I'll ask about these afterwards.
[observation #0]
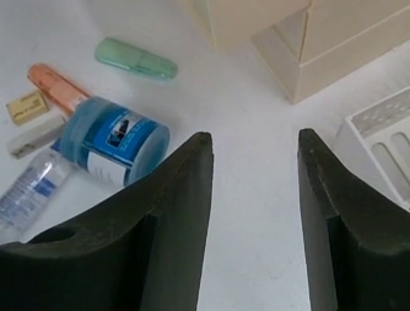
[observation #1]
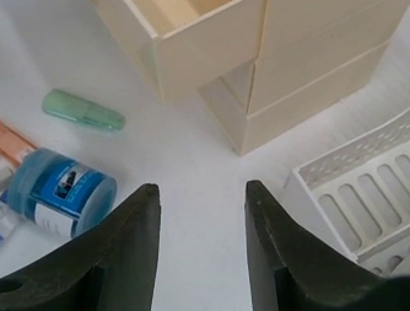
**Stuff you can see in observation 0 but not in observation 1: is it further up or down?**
down

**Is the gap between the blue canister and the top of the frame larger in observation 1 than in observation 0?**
yes

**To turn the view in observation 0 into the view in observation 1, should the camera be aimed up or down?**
up

